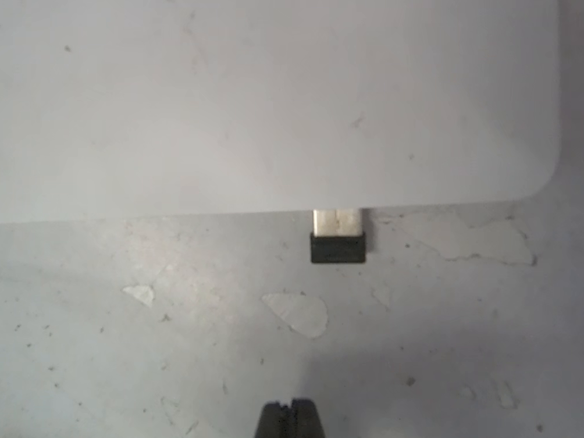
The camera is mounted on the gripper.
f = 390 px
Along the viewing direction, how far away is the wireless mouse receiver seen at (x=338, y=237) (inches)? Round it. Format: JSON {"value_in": 4}
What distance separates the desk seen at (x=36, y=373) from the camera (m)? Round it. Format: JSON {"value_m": 0.12}
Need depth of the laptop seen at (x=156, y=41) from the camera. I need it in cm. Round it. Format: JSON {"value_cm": 10}
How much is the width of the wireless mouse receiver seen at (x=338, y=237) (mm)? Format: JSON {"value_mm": 15}
